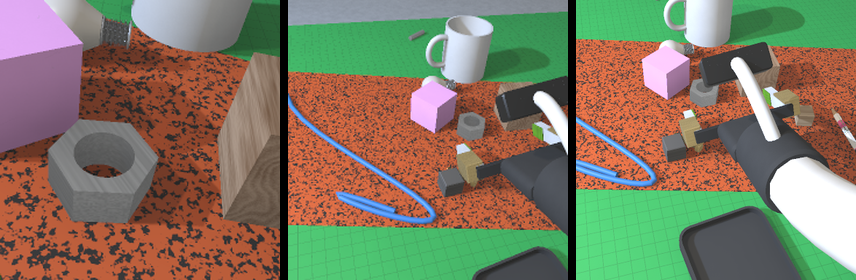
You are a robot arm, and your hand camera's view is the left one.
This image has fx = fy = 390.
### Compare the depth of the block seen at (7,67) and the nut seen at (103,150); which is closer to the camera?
the block

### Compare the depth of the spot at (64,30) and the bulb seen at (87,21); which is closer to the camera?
the spot at (64,30)

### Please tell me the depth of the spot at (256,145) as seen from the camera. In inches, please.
approximately 5.7 inches

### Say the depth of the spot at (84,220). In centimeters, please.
approximately 15.5 centimeters

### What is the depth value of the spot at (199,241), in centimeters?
approximately 15.8 centimeters

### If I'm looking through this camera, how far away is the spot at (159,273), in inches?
approximately 5.7 inches

